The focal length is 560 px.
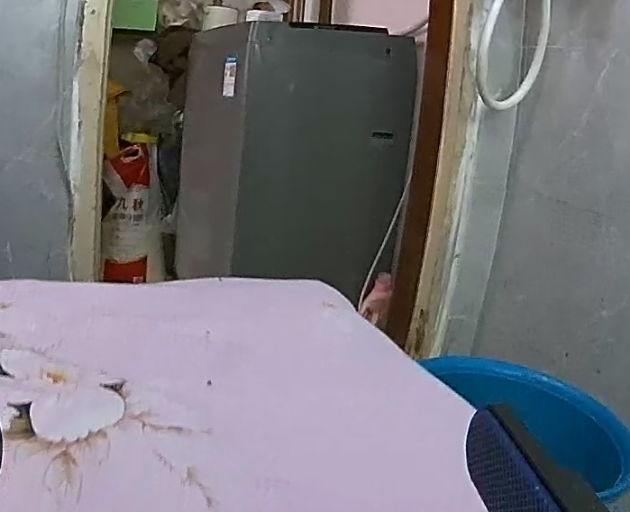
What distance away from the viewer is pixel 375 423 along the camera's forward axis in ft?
1.016

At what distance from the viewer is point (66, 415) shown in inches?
10.27

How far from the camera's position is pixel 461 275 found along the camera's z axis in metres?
1.171

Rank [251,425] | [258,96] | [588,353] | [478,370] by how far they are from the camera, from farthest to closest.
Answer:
1. [258,96]
2. [588,353]
3. [478,370]
4. [251,425]

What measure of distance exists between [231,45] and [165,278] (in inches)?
34.19

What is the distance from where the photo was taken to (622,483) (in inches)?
16.26

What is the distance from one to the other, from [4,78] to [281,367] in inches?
26.12

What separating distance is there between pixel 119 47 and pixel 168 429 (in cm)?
175.1

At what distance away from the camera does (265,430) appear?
284 mm

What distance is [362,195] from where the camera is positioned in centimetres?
146.2

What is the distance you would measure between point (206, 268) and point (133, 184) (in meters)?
0.428

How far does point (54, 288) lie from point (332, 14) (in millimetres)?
1810

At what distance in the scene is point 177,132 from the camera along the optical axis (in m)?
1.786

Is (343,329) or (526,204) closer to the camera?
(343,329)

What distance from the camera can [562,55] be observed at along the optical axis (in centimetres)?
95.6

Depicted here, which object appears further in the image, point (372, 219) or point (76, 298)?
point (372, 219)

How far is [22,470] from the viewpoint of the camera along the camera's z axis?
0.215 meters

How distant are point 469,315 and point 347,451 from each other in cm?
98.5

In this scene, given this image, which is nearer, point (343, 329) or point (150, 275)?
point (343, 329)

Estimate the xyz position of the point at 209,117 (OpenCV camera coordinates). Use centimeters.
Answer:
(-28.1, -37.7, 145.3)

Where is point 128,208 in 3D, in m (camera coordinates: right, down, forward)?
(-0.601, -0.154, 1.716)

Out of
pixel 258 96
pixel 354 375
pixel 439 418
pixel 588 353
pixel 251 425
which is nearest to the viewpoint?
pixel 251 425

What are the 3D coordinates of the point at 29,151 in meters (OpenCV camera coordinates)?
(-0.437, -0.163, 0.762)
